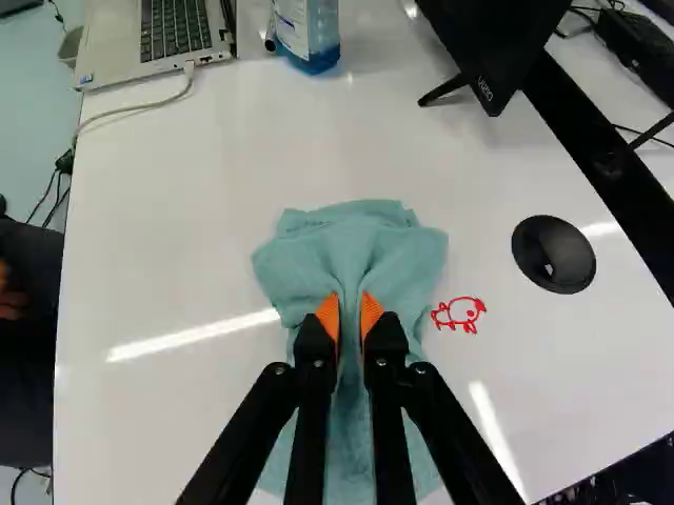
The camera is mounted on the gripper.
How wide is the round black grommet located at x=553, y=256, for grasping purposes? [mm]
91 mm
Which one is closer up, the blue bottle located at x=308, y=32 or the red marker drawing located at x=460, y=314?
the red marker drawing
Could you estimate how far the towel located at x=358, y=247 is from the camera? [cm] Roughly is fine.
20 cm
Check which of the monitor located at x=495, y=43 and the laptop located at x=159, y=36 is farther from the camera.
the laptop
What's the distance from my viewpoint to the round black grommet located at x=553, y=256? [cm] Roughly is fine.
26 cm
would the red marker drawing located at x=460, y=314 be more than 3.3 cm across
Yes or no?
yes
